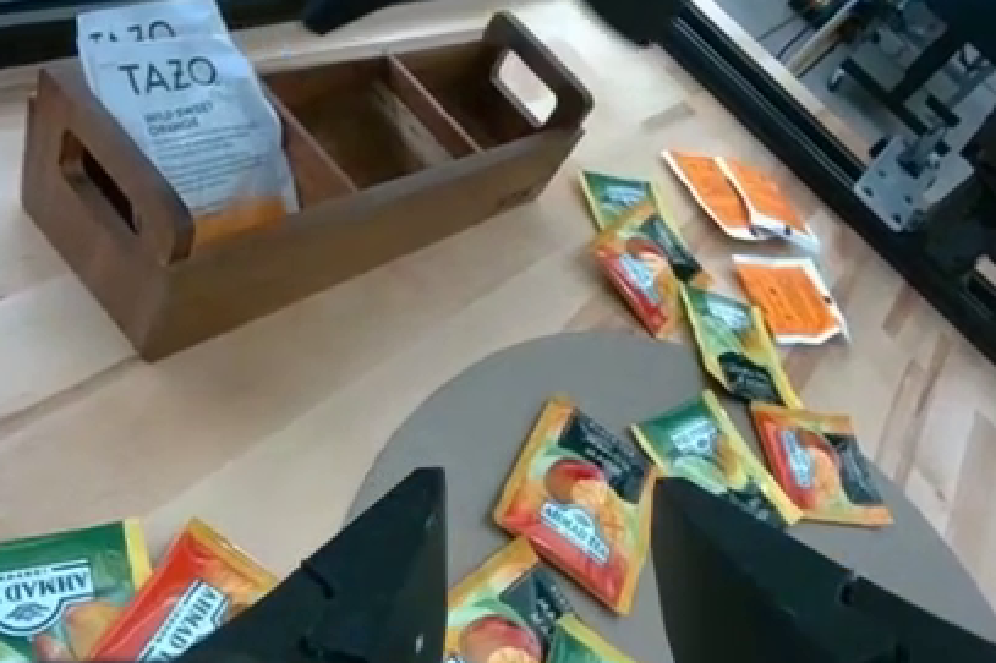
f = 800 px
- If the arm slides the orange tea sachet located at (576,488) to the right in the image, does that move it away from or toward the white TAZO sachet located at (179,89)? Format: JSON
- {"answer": "away from"}
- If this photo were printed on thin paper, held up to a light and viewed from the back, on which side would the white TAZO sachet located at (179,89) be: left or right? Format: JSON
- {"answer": "right"}
